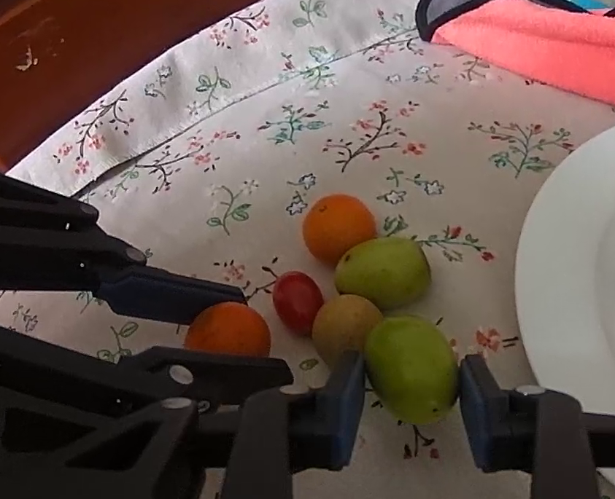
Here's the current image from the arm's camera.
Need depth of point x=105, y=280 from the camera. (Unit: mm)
about 174 mm

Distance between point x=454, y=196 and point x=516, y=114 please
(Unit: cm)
about 7.2 cm

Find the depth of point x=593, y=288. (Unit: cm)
about 18.0 cm

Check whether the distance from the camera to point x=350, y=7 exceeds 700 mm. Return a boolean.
false

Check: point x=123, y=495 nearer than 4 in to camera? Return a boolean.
true

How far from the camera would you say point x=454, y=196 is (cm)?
about 23.9 cm

